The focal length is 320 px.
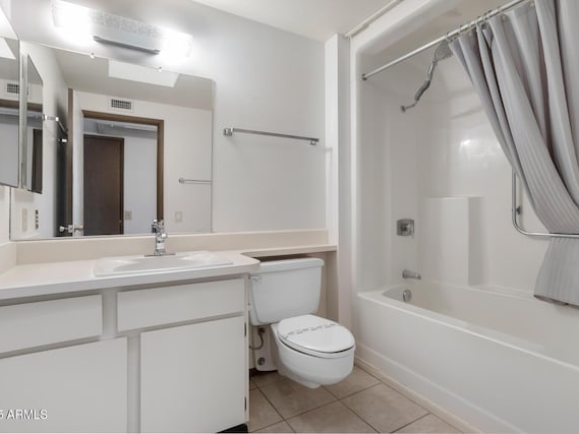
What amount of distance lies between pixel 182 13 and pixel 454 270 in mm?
2517

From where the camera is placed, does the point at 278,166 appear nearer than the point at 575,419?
No

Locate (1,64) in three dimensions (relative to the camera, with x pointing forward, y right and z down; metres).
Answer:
(1.26, -1.10, -0.58)

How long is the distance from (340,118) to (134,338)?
1.79m

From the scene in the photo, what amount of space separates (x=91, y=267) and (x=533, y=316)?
2.38 metres

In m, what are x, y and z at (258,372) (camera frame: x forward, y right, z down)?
(2.05, -0.19, 1.00)

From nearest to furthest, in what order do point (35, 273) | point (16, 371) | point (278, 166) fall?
point (16, 371)
point (35, 273)
point (278, 166)

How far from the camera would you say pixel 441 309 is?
2416 mm

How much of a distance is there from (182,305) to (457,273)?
202cm

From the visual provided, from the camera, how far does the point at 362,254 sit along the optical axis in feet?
7.28

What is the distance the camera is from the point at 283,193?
2.18m

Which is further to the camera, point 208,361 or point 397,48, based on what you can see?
point 397,48

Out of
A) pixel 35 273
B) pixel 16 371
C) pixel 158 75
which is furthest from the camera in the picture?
pixel 158 75

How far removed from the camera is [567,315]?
66.9 inches

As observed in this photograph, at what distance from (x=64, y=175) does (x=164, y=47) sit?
2.85 feet

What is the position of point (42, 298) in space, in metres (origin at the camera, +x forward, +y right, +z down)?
(1.10, -0.82, 0.27)

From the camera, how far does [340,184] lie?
2213 millimetres

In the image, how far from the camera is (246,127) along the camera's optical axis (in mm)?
2048

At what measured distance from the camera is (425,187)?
103 inches

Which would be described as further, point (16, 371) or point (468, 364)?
point (468, 364)

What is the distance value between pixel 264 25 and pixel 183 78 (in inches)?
26.9

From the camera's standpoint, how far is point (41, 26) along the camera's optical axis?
1.57 metres

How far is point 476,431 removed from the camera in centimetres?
142
